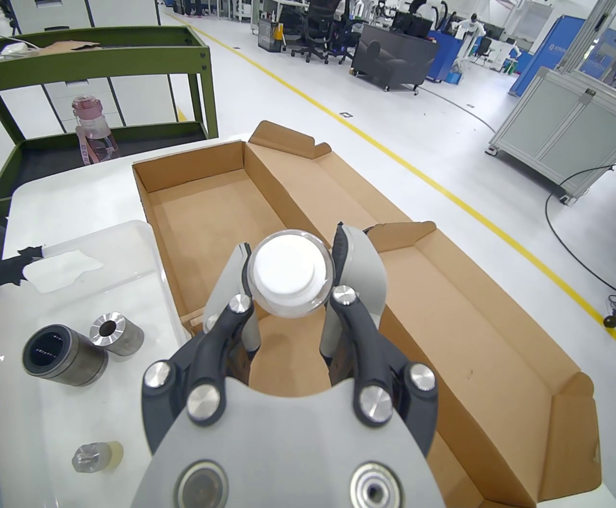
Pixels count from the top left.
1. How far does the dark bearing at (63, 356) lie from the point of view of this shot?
20.8 cm
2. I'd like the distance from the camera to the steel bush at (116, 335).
24.4 cm
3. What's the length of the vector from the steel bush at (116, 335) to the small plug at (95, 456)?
11.2 cm
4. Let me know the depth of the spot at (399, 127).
229.8 cm
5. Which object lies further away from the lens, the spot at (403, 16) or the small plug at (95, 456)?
the spot at (403, 16)
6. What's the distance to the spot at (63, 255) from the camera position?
25.5 cm
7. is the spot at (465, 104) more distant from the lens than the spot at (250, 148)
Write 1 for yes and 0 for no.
1
